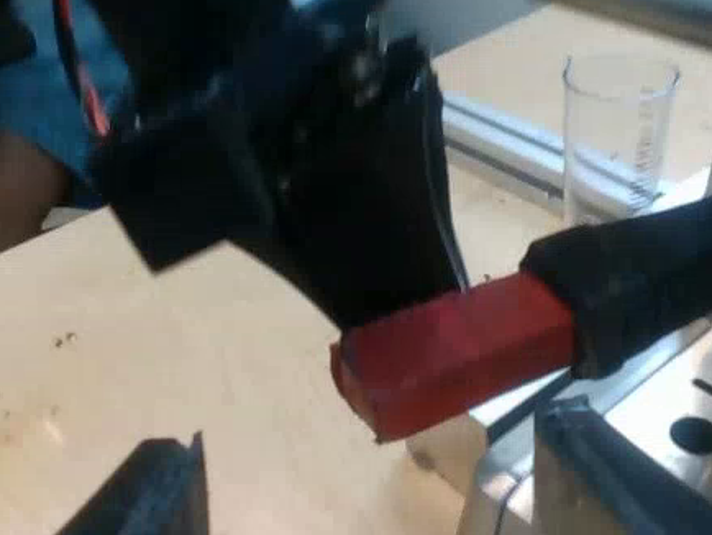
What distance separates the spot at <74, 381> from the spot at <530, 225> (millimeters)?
261

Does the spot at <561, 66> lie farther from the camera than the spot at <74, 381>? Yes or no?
yes

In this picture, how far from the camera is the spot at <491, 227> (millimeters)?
570

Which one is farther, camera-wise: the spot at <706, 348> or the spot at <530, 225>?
spot at <530, 225>

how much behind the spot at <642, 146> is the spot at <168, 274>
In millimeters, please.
101

